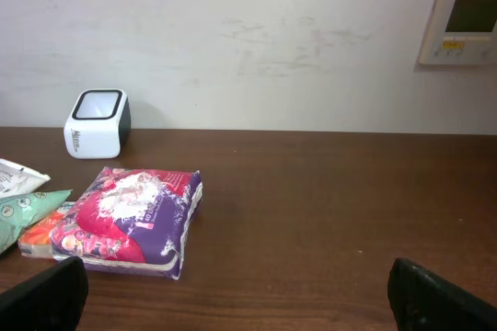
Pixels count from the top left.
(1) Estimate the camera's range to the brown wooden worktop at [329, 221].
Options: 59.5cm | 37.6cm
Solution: 37.6cm
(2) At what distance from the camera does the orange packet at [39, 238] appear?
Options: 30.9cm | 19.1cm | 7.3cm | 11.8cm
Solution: 30.9cm
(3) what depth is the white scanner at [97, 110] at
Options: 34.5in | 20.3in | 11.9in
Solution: 20.3in
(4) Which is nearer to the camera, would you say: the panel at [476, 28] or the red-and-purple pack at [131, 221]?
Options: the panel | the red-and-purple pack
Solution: the red-and-purple pack
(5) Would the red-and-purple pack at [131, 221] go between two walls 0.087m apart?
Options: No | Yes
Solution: No
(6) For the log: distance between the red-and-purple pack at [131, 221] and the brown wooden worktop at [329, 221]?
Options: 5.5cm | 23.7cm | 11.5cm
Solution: 23.7cm
